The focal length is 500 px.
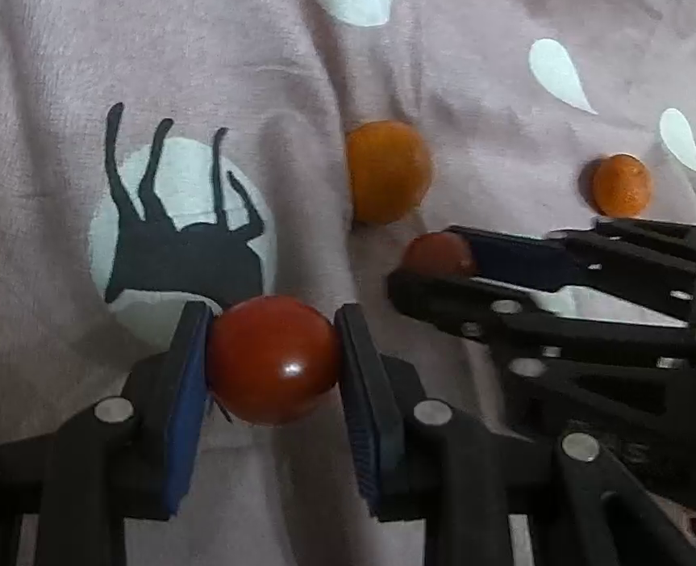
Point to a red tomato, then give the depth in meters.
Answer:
(272, 358), 0.099 meters

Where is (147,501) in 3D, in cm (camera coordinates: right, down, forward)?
(-2.9, 3.5, 6.7)

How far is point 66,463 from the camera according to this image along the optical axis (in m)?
0.06

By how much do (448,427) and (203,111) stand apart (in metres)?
0.13

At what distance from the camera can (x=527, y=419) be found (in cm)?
10.4

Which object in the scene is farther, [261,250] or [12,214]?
[261,250]

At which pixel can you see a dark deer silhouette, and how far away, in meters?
[186,244], 0.152 meters

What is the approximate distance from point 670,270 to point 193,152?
0.17m

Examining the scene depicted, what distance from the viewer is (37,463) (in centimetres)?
6.5

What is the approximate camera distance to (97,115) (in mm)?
127

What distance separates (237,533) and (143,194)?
110 mm

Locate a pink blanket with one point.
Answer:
(134,6)

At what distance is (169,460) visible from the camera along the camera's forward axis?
7.2 cm

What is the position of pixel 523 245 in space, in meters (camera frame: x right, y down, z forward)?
(0.063, -0.012, 0.169)

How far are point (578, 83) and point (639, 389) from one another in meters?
0.29

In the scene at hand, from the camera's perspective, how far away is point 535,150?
0.870ft

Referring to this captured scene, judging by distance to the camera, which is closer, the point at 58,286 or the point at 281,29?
the point at 58,286

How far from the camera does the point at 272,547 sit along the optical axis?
13.9cm

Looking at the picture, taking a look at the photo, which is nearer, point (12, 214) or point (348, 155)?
point (12, 214)

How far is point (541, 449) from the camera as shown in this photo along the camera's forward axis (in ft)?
0.26
